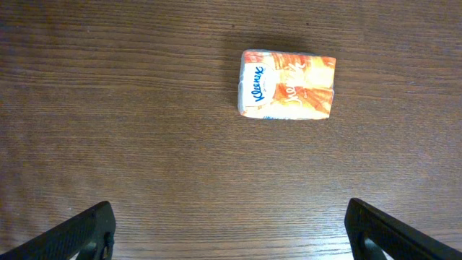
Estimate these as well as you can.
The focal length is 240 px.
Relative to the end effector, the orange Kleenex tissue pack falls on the right.
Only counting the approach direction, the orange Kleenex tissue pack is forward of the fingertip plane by 11cm.
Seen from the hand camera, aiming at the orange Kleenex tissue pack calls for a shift up.
